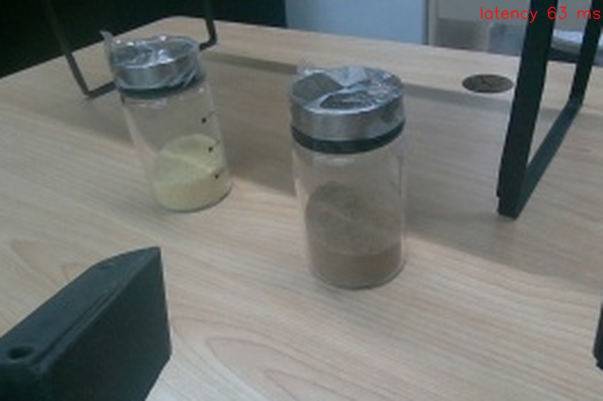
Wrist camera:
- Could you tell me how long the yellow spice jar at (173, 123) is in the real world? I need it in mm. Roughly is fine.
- Maybe 133 mm.
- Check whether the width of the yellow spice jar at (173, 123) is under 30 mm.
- No.
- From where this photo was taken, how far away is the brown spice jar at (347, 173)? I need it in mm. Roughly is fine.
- Looks like 278 mm.
